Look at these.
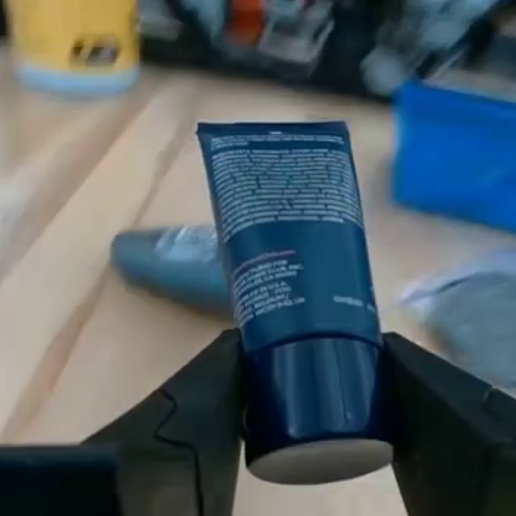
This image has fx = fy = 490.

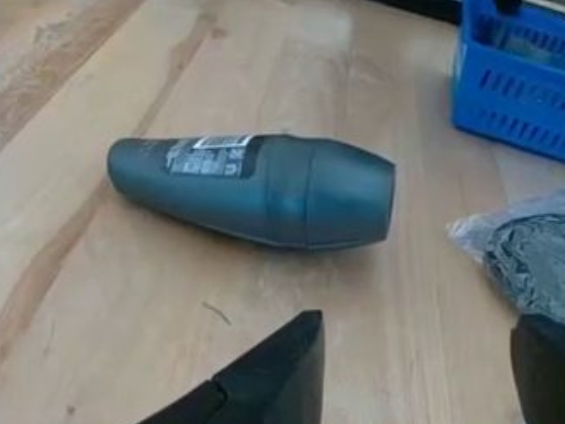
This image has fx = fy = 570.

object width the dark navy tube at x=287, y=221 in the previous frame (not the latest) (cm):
2.8
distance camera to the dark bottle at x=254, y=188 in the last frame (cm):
19.6
